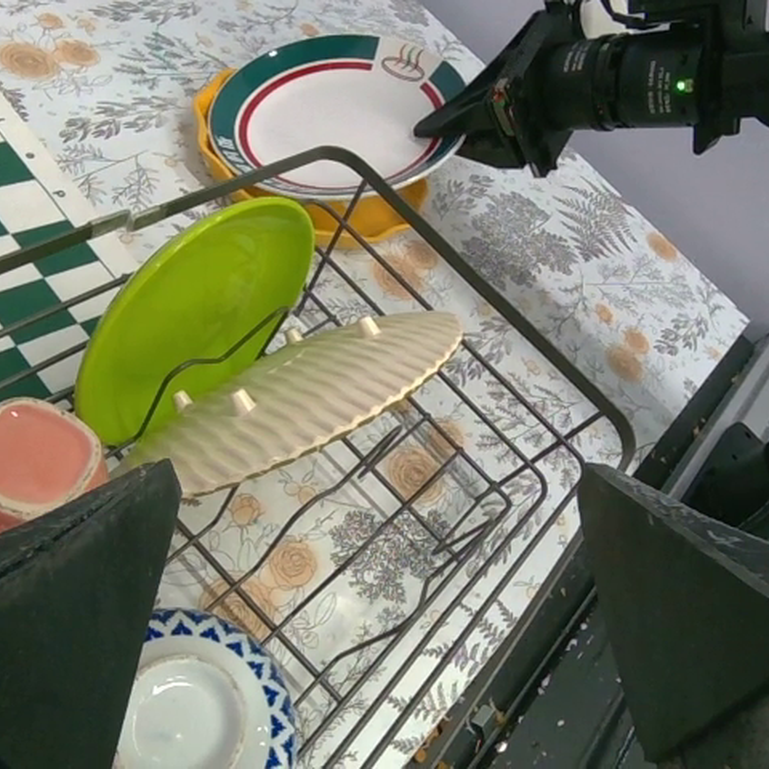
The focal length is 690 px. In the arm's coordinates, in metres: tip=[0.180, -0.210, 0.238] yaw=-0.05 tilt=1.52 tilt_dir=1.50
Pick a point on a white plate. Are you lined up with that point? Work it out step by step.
White plate: pixel (212, 712)
Spot straight below the gripper: (214, 659)
Gap right in the picture: about 0.002 m
Gap up in the picture: about -0.018 m
Picture right, in the arm's axes = (cos(yaw), sin(yaw)) = (cos(-0.05), sin(-0.05)) = (0.999, -0.050)
Picture up, in the arm's axes = (-sin(yaw), cos(yaw)) = (0.050, 0.999)
Move = gap right * picture right + gap up * picture up = 0.002 * (0.999, -0.050) + (-0.018) * (0.050, 0.999) = (0.001, -0.018) m
Target = tip + move = (0.180, -0.210) + (0.001, -0.018) = (0.181, -0.228) m
Length of the move = sqrt(0.001^2 + (-0.018)^2) = 0.018 m
Lined up (within 0.02 m)? 0.018 < 0.02, so yes
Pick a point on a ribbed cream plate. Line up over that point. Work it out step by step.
Ribbed cream plate: pixel (338, 375)
Spot straight below the gripper: (214, 659)
Gap right in the picture: about 0.020 m
Gap up in the picture: about 0.095 m
Picture right, in the arm's axes = (cos(yaw), sin(yaw)) = (cos(-0.05), sin(-0.05)) = (0.999, -0.050)
Picture up, in the arm's axes = (-sin(yaw), cos(yaw)) = (0.050, 0.999)
Move = gap right * picture right + gap up * picture up = 0.020 * (0.999, -0.050) + 0.095 * (0.050, 0.999) = (0.025, 0.094) m
Target = tip + move = (0.180, -0.210) + (0.025, 0.094) = (0.205, -0.116) m
Length of the move = sqrt(0.025^2 + 0.094^2) = 0.097 m
Lined up before the move (within 0.02 m)? 0.097 >= 0.02, so no
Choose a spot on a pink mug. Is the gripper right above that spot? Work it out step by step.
Pink mug: pixel (28, 457)
Spot straight below the gripper: (214, 659)
Gap right in the picture: about -0.082 m
Gap up in the picture: about 0.049 m
Picture right, in the arm's axes = (cos(yaw), sin(yaw)) = (cos(-0.05), sin(-0.05)) = (0.999, -0.050)
Picture up, in the arm's axes = (-sin(yaw), cos(yaw)) = (0.050, 0.999)
Move = gap right * picture right + gap up * picture up = -0.082 * (0.999, -0.050) + 0.049 * (0.050, 0.999) = (-0.079, 0.053) m
Target = tip + move = (0.180, -0.210) + (-0.079, 0.053) = (0.101, -0.157) m
Length of the move = sqrt((-0.079)^2 + 0.053^2) = 0.095 m
Lined up (within 0.02 m)? 0.095 >= 0.02, so no
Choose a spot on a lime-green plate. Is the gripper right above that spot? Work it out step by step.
Lime-green plate: pixel (226, 273)
Spot straight below the gripper: (214, 659)
Gap right in the picture: about -0.027 m
Gap up in the picture: about 0.161 m
Picture right, in the arm's axes = (cos(yaw), sin(yaw)) = (cos(-0.05), sin(-0.05)) = (0.999, -0.050)
Picture up, in the arm's axes = (-sin(yaw), cos(yaw)) = (0.050, 0.999)
Move = gap right * picture right + gap up * picture up = -0.027 * (0.999, -0.050) + 0.161 * (0.050, 0.999) = (-0.019, 0.162) m
Target = tip + move = (0.180, -0.210) + (-0.019, 0.162) = (0.161, -0.048) m
Length of the move = sqrt((-0.019)^2 + 0.162^2) = 0.163 m
Lined up (within 0.02 m)? 0.163 >= 0.02, so no
